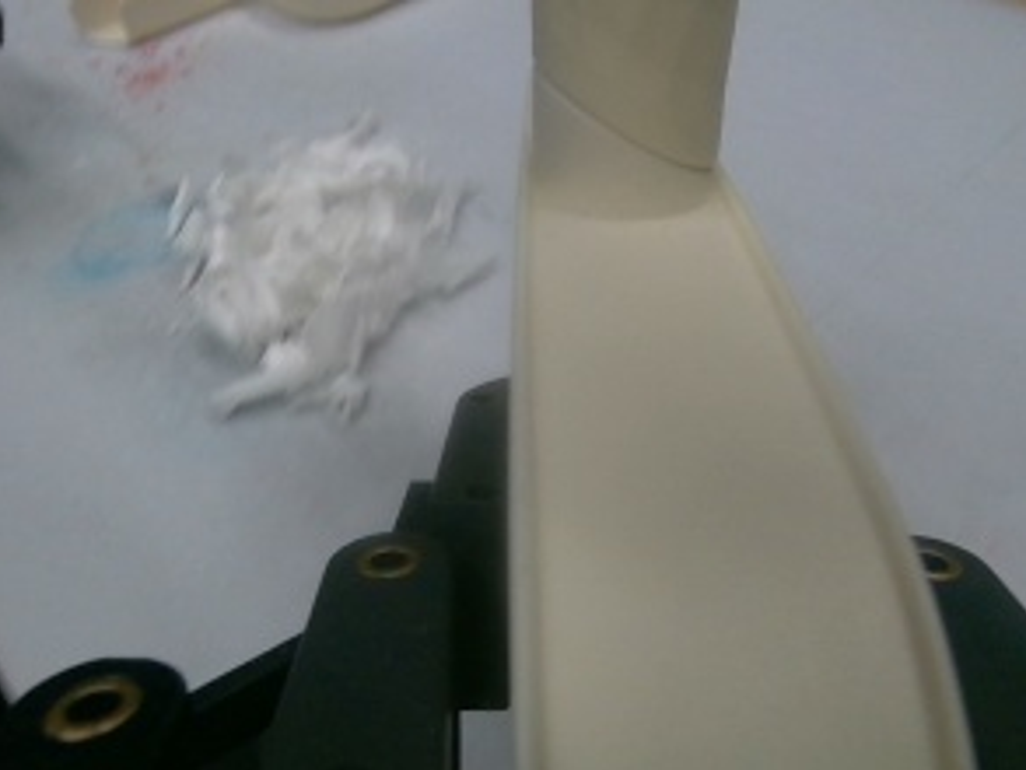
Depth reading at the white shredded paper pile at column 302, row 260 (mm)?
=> 276 millimeters
